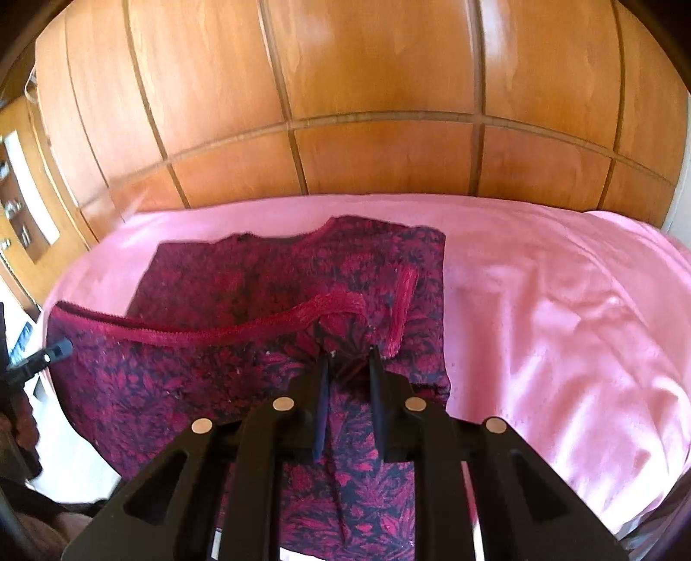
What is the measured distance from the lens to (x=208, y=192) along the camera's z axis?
0.68 meters

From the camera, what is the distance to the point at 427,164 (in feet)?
1.74

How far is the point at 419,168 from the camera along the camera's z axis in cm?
54.5

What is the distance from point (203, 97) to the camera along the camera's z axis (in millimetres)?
430

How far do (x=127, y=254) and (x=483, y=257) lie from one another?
2.600ft

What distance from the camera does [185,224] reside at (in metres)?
0.51

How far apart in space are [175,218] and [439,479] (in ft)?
2.28

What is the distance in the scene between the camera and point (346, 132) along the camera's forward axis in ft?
1.65

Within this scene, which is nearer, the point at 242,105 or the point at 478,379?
the point at 478,379

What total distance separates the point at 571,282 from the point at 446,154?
1.228 feet

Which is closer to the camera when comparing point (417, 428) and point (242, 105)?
point (417, 428)

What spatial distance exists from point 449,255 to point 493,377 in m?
0.18

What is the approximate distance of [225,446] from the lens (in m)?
0.06

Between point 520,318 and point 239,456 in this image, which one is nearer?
point 239,456

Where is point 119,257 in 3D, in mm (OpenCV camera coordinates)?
(-618, -87, 531)

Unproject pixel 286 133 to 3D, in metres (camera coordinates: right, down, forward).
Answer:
(-0.133, -0.351, 0.517)

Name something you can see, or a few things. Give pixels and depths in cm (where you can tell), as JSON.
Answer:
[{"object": "patterned magenta garment", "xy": [242, 302]}, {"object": "pink bedcover", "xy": [562, 302], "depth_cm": 27.1}]

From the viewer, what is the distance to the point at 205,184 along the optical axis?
2.139ft
